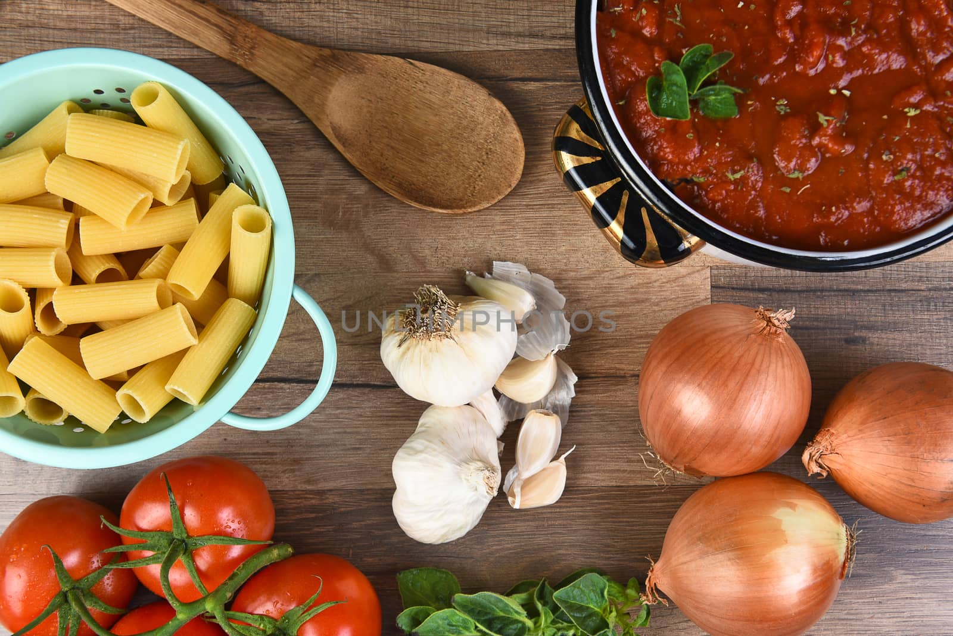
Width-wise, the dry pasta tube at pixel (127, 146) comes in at 2 cm.
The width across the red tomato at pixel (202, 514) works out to 7 cm.
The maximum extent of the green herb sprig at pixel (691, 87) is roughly 4 cm.
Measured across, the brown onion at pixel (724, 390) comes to 8 cm.
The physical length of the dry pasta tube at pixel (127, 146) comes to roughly 5 cm.
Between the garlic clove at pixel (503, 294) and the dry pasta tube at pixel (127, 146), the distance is 18 cm.
